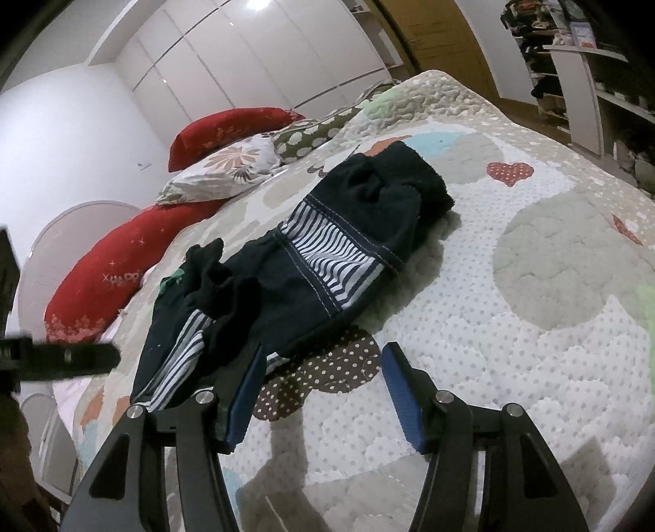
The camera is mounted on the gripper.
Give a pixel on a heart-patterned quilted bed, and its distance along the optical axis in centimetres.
(532, 327), 8 cm
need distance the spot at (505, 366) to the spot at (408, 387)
4 cm
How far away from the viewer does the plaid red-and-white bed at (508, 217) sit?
not visible
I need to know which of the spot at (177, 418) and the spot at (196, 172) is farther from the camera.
the spot at (196, 172)
